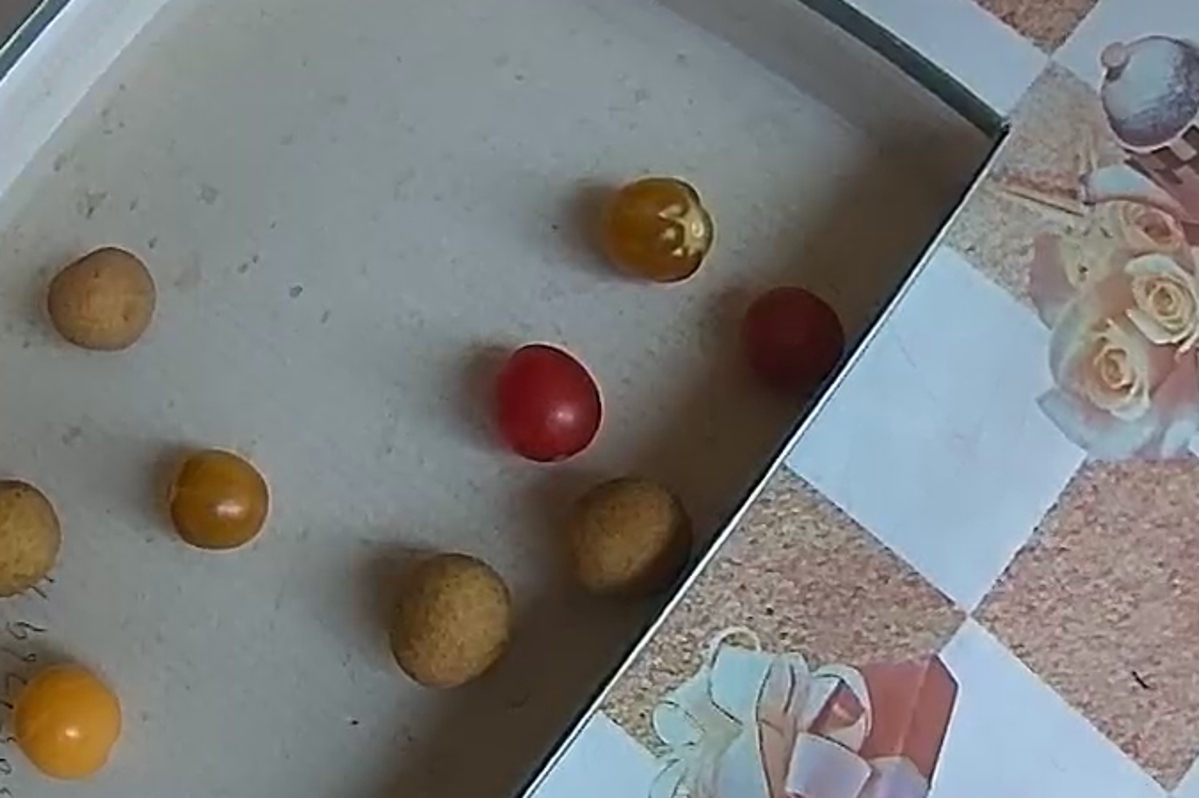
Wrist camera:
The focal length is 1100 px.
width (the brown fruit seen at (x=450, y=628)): 2.4 cm
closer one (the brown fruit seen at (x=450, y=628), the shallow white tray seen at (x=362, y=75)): the brown fruit
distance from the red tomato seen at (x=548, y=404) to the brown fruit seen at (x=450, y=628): 4.9 cm
